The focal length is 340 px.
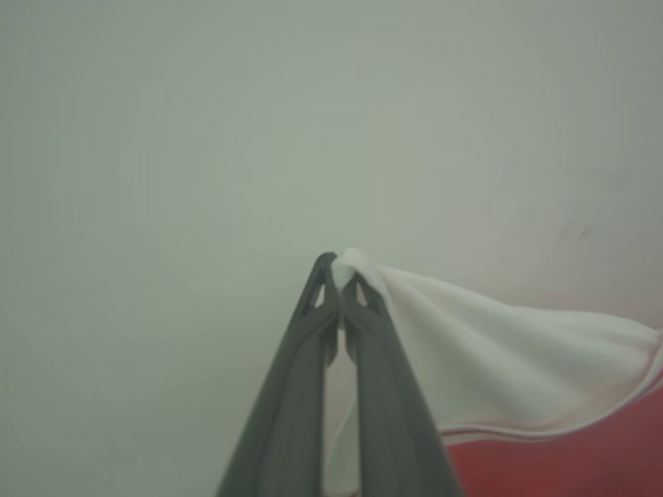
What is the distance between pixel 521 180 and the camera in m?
0.168

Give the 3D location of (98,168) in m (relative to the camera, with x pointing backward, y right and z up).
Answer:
(-0.176, -0.117, 0.041)

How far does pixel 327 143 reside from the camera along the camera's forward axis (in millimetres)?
166

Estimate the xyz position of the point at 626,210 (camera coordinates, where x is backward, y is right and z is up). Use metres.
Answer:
(-0.170, 0.160, 0.020)

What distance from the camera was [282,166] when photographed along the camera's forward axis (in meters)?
0.171

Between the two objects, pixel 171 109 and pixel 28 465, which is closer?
pixel 171 109

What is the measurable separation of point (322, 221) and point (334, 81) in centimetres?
6.8

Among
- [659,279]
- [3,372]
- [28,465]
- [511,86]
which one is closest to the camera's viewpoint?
[511,86]

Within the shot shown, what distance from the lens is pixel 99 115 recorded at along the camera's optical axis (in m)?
0.167

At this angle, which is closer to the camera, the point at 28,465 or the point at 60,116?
the point at 60,116

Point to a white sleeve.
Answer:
(503, 352)

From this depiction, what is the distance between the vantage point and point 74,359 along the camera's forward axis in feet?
0.716

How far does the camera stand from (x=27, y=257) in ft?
0.639

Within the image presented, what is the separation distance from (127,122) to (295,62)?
0.285 ft

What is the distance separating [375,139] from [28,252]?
0.199 meters

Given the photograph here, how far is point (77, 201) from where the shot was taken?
182mm

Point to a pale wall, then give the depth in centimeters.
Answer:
(157,139), 17.0 centimeters

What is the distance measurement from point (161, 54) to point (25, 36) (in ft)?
0.212

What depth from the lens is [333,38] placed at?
0.170 meters
